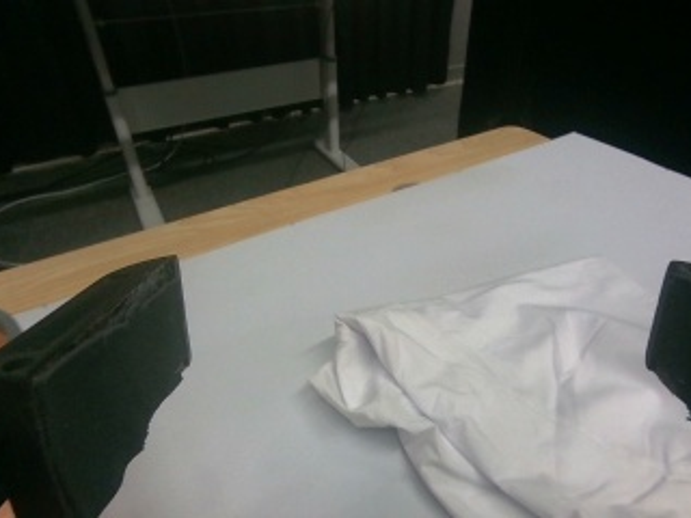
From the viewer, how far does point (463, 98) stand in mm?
1530

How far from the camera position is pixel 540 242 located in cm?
39.5

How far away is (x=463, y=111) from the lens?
1556 mm

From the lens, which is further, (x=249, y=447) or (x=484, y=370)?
(x=484, y=370)

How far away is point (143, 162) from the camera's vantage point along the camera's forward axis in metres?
1.867

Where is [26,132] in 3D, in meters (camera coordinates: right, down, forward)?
(-1.199, -0.477, 1.836)

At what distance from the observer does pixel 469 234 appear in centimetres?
40.9

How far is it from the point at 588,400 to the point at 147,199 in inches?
64.16

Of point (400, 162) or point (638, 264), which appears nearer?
point (638, 264)

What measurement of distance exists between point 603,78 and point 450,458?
1173 millimetres

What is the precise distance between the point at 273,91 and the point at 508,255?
5.111 ft

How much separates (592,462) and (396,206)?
28.1cm

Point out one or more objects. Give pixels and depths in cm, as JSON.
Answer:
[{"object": "garment", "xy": [545, 378], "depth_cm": 27.4}]

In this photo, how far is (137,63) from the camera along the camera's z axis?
5.386 feet

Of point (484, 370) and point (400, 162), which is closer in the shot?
point (484, 370)

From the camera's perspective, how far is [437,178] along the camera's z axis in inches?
19.46

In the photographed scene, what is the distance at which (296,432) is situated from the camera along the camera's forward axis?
261 millimetres

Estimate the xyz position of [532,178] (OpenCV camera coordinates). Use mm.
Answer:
(200, -87, 490)
